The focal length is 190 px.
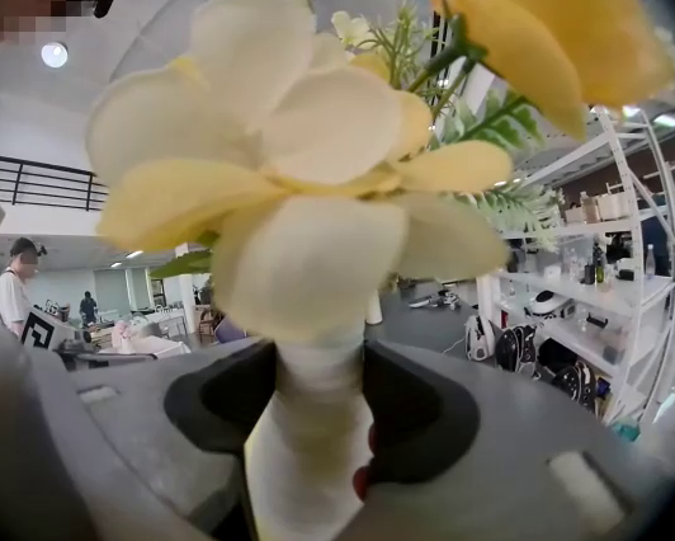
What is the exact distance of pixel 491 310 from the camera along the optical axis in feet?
7.588

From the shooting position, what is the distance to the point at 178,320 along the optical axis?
390.7 centimetres

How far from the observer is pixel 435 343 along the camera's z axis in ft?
7.402

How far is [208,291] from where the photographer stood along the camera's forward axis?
154.06 inches

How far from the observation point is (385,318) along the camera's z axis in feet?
11.638

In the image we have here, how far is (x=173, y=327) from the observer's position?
377.8cm

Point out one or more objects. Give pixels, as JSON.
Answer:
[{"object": "blooms", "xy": [289, 179]}, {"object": "white pot", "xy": [307, 433]}]

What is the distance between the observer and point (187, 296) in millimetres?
3908

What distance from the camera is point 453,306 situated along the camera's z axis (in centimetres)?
315.6
